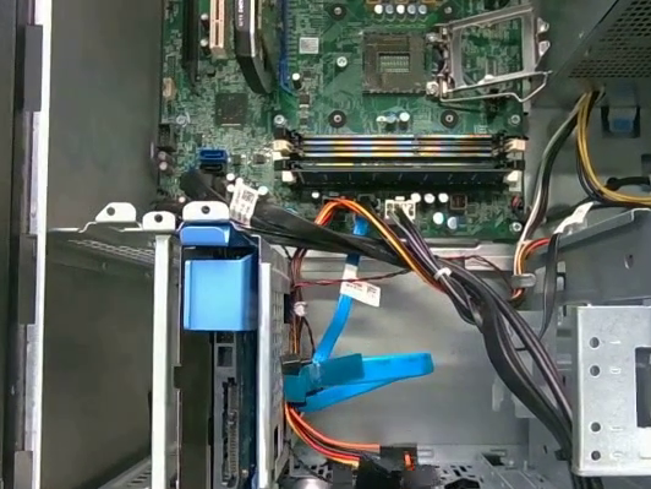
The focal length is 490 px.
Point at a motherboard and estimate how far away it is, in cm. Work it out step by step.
Location: (307, 98)
Edge pixels: (162, 120), (524, 120)
Size in pixels = 524 − 162 = 362 px
Actual size ≈ 24.3 cm
Distance = focal length × actual size ÷ size in pixels = 490 × 24.3 ÷ 362 = 32.9 cm
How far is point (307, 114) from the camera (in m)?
0.325
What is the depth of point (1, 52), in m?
0.167
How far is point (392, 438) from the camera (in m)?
0.334
